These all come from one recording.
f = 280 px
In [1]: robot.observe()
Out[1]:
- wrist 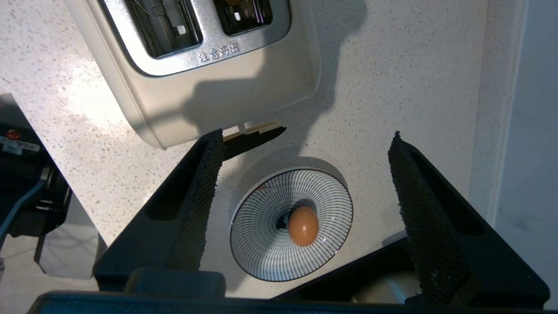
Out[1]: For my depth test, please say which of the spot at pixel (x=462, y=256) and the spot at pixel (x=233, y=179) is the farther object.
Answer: the spot at pixel (x=233, y=179)
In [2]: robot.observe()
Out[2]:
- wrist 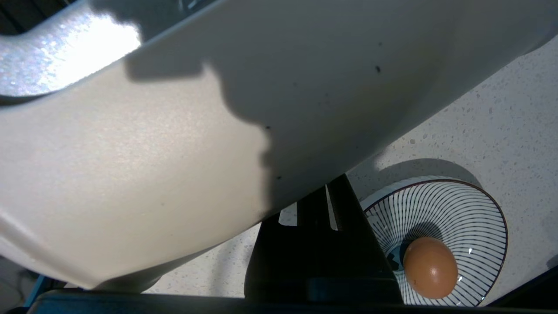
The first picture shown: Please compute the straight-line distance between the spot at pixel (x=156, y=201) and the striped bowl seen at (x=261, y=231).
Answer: 32.7 cm
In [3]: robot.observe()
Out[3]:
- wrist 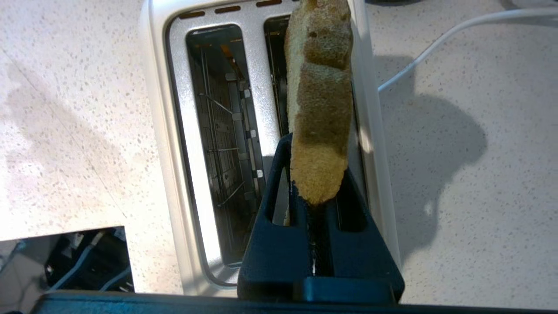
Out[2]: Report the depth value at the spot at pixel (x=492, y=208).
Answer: 24.4 cm
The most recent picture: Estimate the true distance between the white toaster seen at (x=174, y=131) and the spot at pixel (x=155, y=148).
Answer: 17.4 cm
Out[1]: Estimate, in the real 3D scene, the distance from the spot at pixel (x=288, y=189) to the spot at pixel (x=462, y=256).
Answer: 31.9 cm
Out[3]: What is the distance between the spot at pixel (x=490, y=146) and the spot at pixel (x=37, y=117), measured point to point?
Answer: 49.5 cm
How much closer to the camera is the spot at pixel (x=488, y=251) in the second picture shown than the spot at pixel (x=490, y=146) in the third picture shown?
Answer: 4.9 cm
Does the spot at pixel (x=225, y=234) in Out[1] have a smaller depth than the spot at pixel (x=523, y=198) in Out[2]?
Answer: no
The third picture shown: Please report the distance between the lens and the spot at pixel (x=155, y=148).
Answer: 30.4 cm
